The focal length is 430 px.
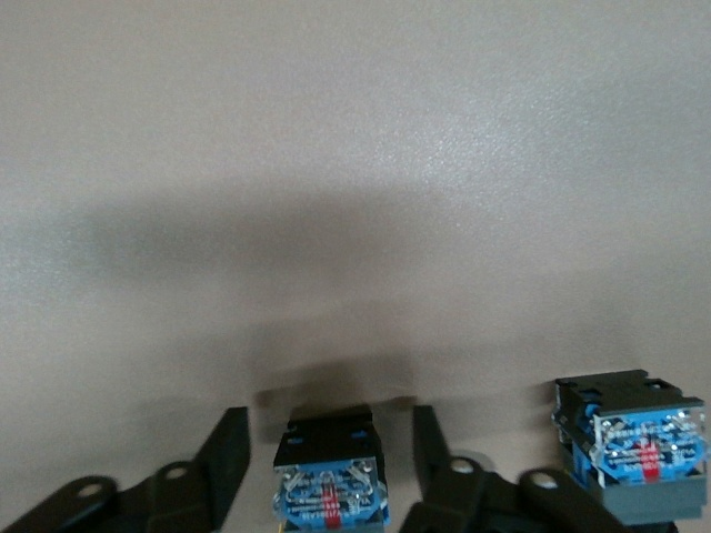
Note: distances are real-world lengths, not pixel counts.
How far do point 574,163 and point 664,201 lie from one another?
0.113 ft

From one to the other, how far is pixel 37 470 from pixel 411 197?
174mm

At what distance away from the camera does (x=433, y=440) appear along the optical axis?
0.130 meters

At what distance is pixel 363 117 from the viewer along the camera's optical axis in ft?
0.466

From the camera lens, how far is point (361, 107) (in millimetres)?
141

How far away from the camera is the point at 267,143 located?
0.470 feet

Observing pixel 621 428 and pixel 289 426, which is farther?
pixel 289 426

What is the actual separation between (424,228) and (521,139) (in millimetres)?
43

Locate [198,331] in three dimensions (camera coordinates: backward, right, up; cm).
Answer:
(-15.4, -5.7, -2.3)

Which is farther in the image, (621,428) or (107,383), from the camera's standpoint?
(107,383)

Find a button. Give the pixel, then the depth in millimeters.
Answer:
[330,479], 132 millimeters

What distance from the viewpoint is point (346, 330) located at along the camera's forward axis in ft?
0.504

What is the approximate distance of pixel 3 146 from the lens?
0.144m

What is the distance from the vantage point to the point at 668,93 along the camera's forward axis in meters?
0.140

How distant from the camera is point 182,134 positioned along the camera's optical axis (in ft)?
0.469

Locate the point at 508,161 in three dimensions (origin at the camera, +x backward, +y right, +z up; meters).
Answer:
(-0.144, 0.050, 0.036)

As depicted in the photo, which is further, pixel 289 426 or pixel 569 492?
pixel 289 426

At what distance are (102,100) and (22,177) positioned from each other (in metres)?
0.039
